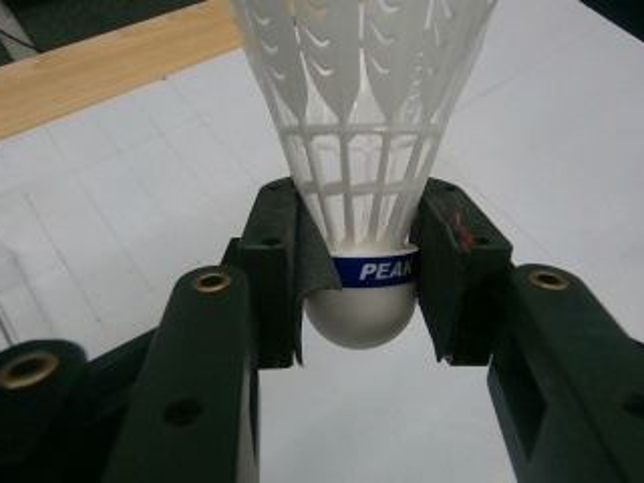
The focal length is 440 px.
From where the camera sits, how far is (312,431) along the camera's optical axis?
8.36 inches

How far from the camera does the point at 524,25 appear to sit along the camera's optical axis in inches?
15.93

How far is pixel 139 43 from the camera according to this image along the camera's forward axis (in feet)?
1.231

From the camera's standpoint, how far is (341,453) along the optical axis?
0.208m

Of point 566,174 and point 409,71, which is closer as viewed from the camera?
point 409,71

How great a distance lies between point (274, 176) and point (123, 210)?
96 mm

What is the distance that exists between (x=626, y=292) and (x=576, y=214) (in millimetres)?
61

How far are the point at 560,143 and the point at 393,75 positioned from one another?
314 mm

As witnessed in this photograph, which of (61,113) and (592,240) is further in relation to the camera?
(61,113)

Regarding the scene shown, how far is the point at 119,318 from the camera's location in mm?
234

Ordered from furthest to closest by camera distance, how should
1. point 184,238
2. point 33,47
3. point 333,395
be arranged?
point 33,47, point 184,238, point 333,395

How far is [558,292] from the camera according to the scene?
71 millimetres

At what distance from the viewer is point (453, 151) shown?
0.317 metres

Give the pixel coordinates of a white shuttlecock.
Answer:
(357, 151)

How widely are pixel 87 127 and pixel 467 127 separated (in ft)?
0.898

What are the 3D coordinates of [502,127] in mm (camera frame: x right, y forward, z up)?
(140, 334, 88)

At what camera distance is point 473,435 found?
0.217 meters

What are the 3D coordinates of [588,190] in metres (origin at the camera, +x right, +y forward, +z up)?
(0.193, 0.309, 0.037)
